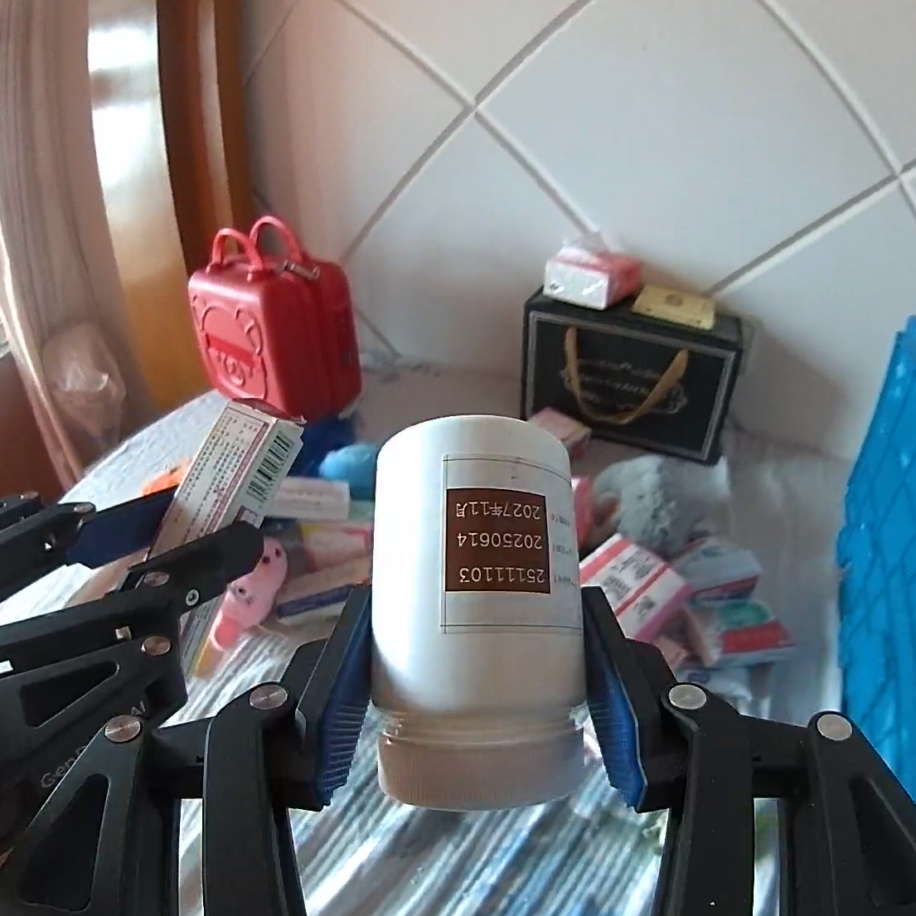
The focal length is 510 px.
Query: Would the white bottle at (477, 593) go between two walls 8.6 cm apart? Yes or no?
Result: Yes.
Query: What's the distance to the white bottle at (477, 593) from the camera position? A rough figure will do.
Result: Roughly 3 in from the viewpoint.
